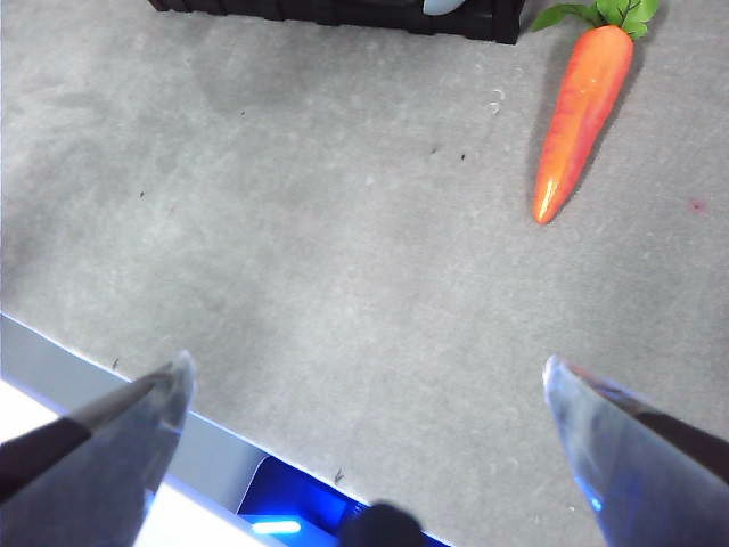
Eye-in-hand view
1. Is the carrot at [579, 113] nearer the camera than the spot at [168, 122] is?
Yes.
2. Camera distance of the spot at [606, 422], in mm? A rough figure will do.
104 millimetres.
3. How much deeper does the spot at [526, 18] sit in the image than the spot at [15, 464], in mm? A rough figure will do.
334 millimetres.
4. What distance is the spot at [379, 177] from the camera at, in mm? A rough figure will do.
407 millimetres.
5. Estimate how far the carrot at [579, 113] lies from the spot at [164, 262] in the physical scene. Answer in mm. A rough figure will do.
347 millimetres.
